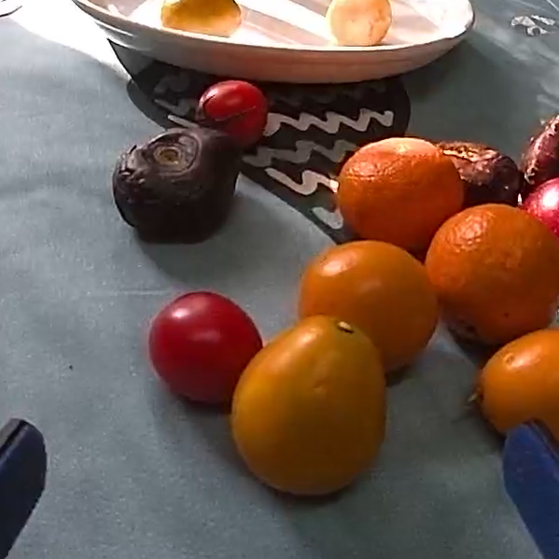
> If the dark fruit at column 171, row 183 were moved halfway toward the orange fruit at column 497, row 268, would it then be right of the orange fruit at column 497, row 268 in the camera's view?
no
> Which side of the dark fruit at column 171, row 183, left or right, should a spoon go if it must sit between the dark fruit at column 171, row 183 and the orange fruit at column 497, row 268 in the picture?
right
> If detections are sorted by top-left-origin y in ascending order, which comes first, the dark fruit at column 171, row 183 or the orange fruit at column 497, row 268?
the dark fruit
